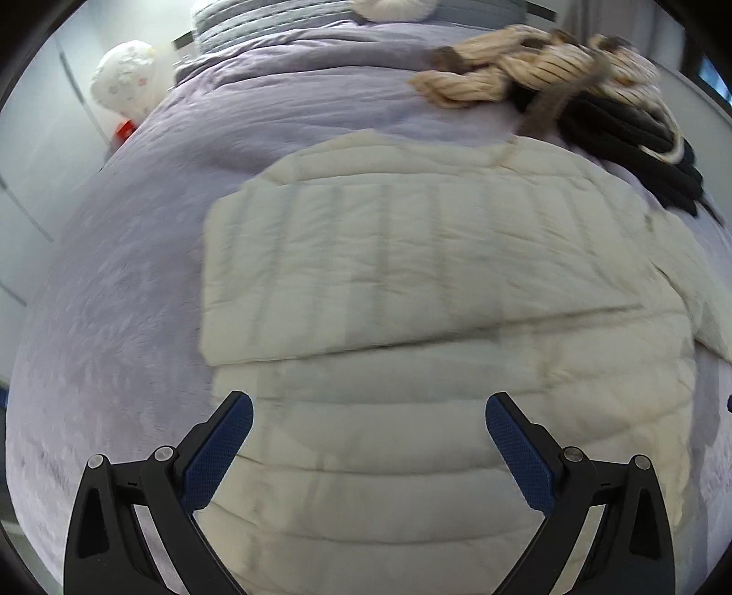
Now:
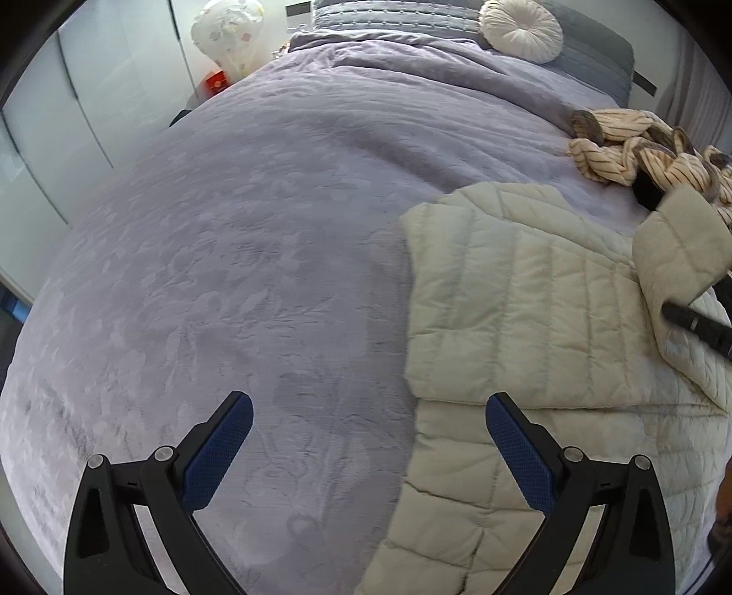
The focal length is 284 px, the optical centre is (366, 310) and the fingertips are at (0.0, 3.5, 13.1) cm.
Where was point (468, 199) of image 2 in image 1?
[264, 178]
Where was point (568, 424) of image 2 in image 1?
[351, 369]
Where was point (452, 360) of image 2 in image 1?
[225, 327]
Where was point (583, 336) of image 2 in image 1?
[371, 265]
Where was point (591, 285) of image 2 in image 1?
[391, 207]
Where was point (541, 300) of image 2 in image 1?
[317, 244]
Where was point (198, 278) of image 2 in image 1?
[98, 318]
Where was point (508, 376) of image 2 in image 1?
[272, 330]
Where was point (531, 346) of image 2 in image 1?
[299, 294]
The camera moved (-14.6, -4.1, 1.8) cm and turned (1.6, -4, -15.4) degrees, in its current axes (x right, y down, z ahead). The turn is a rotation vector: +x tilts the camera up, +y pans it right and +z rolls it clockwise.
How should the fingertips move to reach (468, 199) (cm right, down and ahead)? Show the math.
Same point in image 1: (264, 178)
Lens distortion: too large to triangulate
Depth ≈ 24.9 cm
Right of the camera ≈ 9.9 cm
Down from the camera ≈ -10.8 cm
Offset = (right, down, depth) - fingertips = (9.9, -10.8, 24.9) - (0.0, 3.5, 13.1) = (9.9, -14.3, 11.8) cm
Between the fingers? no
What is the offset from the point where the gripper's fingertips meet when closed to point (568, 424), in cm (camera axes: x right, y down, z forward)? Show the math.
Same point in image 1: (351, 369)
Lens distortion: too large to triangulate
Depth ≈ 14.7 cm
Right of the camera ≈ 13.9 cm
Down from the camera ≈ 7.9 cm
Offset = (right, down, depth) - fingertips = (13.9, 7.9, 14.7) - (0.0, 3.5, 13.1) = (13.9, 4.4, 1.6) cm
Between the fingers? no
